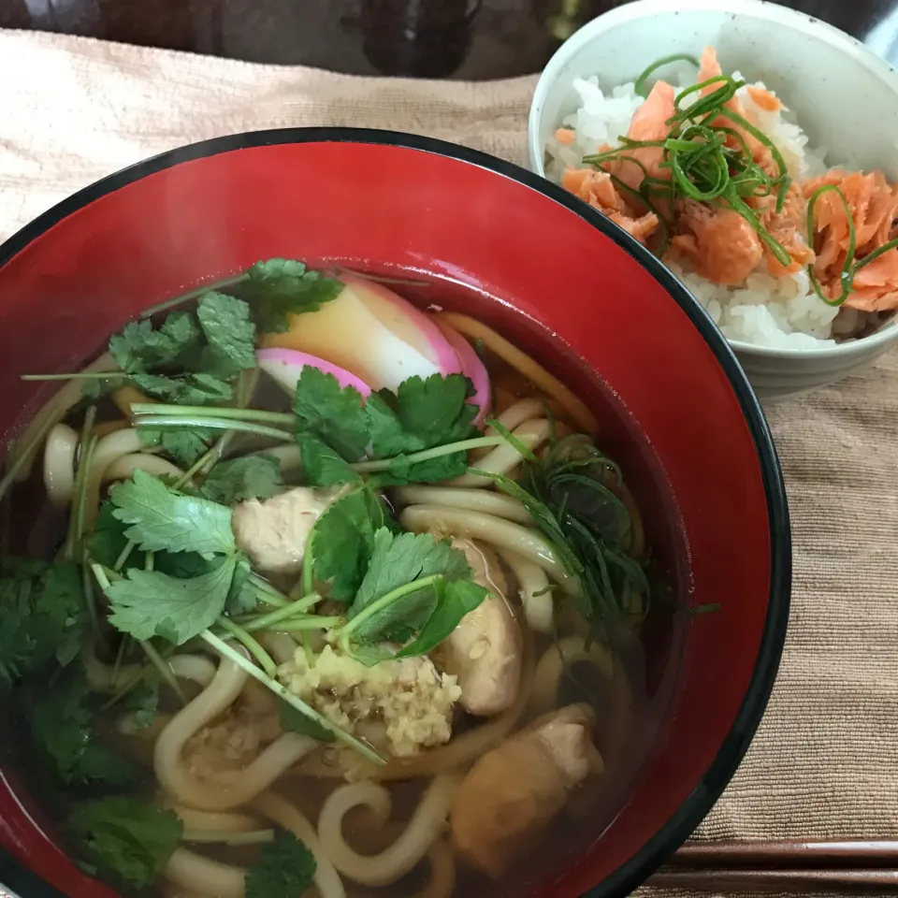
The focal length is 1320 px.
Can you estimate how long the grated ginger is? 1.6 inches.
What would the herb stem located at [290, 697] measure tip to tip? 1.9 inches.
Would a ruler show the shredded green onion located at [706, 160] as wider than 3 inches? No.
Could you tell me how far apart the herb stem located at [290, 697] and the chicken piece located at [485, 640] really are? 1.8 inches.
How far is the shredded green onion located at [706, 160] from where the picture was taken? 14.4 inches.
